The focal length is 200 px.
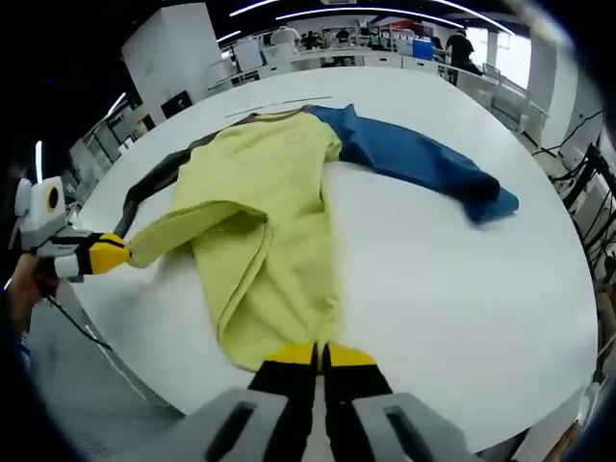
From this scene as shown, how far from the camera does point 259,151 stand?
25.9 cm

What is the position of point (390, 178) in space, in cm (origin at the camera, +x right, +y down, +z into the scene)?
(7.8, -7.3, 19.6)

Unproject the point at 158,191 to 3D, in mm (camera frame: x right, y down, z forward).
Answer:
(-303, -108, 288)

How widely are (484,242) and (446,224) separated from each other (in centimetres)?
4.4

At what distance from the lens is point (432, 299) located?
0.412 feet

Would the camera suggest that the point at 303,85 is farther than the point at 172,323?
Yes

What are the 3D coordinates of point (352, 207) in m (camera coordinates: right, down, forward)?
(0.033, -0.037, 0.181)

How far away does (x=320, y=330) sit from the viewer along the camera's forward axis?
0.12 metres

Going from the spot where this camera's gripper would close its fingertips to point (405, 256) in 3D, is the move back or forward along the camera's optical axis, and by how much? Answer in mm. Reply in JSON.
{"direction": "forward", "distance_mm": 20}

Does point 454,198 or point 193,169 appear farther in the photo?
point 193,169

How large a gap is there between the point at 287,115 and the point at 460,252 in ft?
1.19

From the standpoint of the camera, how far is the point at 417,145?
22.1 cm

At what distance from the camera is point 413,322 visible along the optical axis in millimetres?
120

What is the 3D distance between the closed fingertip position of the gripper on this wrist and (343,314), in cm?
1.3

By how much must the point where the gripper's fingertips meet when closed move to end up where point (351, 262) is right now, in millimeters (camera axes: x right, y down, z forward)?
(15, -44, 25)

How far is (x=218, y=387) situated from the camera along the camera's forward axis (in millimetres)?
113

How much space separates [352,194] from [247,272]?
12.0 cm

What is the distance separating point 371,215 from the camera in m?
0.17

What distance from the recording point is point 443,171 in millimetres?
183

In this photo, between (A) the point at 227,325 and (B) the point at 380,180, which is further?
(B) the point at 380,180

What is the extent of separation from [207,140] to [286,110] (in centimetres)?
17.9

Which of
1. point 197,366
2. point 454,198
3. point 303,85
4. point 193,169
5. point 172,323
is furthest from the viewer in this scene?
point 303,85

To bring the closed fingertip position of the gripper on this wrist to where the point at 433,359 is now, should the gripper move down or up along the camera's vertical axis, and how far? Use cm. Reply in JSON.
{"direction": "down", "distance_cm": 1.9}

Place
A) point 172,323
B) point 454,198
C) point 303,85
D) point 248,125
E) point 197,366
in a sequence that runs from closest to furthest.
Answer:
point 197,366, point 172,323, point 454,198, point 248,125, point 303,85

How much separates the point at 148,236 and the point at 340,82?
2.077 feet

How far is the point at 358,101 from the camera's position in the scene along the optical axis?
339 mm

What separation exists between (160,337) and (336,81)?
2.394 ft
